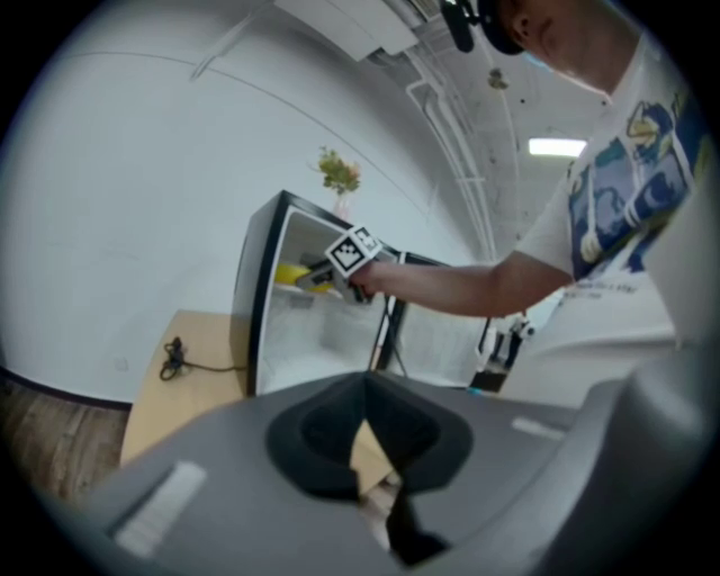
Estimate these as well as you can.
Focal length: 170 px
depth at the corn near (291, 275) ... 0.384m
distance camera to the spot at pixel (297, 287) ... 0.377m
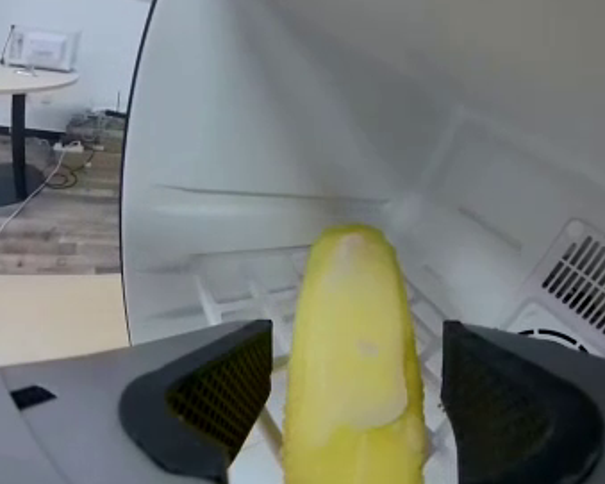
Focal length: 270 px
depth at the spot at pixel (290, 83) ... 0.105m
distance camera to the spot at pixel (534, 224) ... 0.132m
